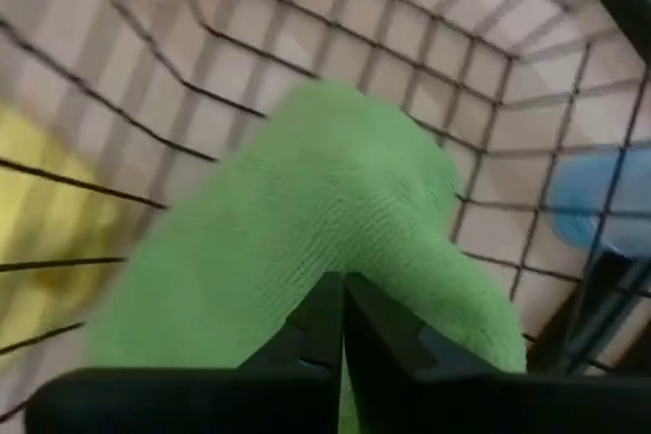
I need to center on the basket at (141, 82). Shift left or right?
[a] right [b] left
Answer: b
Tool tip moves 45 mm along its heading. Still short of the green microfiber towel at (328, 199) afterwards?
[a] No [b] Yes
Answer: a
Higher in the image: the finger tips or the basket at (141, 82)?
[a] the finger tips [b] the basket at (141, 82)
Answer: b
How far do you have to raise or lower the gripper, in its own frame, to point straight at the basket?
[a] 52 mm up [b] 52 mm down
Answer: a
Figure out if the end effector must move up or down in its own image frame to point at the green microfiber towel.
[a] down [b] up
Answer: b
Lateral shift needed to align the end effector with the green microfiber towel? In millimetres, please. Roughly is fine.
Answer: 4 mm left
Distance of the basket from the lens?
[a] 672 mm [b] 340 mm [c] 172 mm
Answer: c
